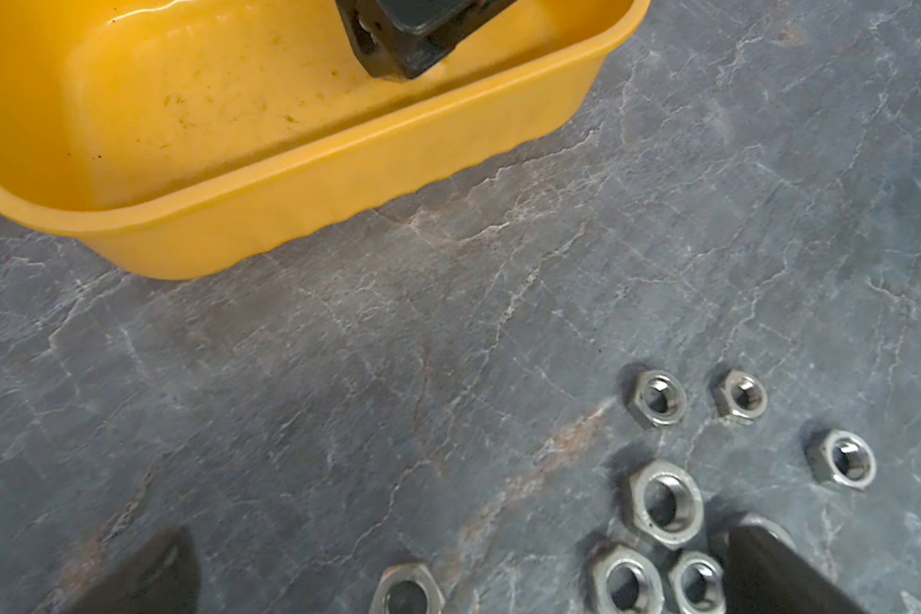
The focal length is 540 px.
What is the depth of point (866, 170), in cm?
26.1
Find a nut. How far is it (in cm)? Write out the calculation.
Location: (406, 601)
Endpoints: (372, 598), (441, 612)
Span in pixels = √((441 − 372)² + (612 − 598)²) = 70 px
Physical span ≈ 2.2 cm
Depth = focal length × physical span ÷ span in pixels = 540 × 2.2 ÷ 70 = 17.0 cm
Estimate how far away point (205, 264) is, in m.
0.199
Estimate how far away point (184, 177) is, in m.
0.230
